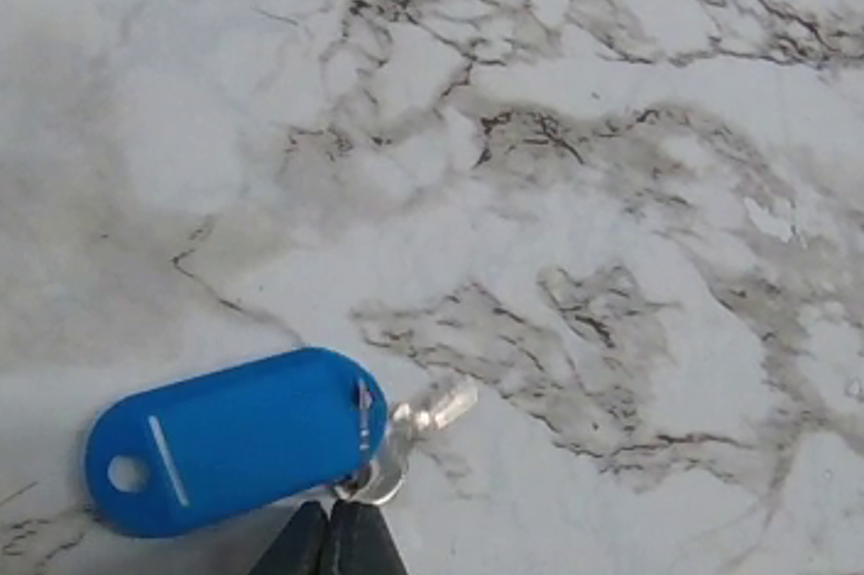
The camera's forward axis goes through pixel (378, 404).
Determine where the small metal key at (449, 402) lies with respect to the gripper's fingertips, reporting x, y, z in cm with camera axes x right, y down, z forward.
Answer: [2.0, -1.9, 2.1]
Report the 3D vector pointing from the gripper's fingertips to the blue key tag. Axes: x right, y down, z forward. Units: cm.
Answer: [-1.8, -1.2, -0.9]
